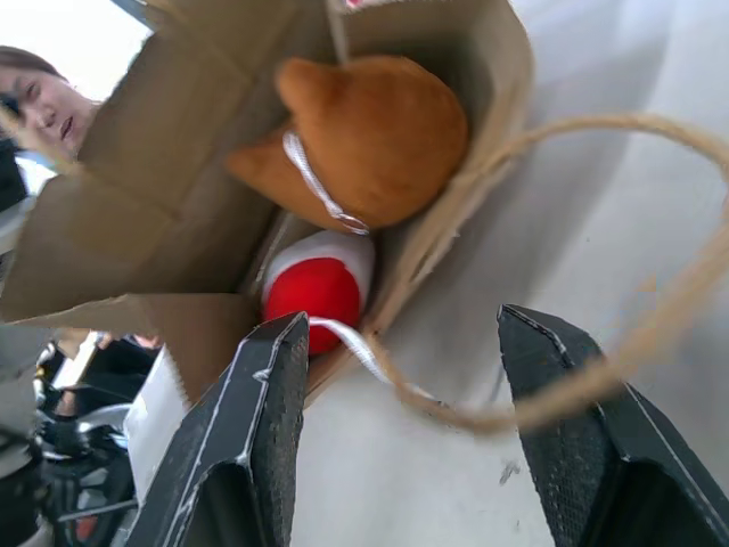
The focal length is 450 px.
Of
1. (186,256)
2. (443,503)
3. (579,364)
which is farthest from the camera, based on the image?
(186,256)

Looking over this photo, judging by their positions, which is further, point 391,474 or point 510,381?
point 391,474

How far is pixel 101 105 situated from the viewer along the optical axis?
183mm

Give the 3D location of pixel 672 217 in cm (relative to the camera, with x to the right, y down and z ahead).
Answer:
(9.2, -1.7, 13.0)

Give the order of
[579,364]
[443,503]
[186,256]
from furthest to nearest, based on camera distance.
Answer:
1. [186,256]
2. [443,503]
3. [579,364]

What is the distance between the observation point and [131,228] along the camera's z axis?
211 millimetres

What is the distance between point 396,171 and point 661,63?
10.0 centimetres

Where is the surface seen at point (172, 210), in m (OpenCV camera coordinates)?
(-0.091, -0.031, 0.219)

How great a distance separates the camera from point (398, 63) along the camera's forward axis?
174 millimetres

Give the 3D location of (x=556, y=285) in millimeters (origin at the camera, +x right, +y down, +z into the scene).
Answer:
(68, 4, 154)

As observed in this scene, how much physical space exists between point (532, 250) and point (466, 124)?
0.195 feet

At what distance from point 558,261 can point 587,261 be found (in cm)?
1.0

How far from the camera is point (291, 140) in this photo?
0.190 meters

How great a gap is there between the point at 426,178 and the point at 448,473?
111 mm

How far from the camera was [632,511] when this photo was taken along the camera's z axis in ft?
0.199

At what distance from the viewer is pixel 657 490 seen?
5.8cm

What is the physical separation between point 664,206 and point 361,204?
0.107 meters

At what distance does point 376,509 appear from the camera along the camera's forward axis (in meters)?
0.172

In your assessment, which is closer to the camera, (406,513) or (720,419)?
(720,419)

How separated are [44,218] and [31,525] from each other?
202 millimetres

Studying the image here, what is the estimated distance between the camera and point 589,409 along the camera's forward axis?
0.066m

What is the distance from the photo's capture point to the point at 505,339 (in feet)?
0.321
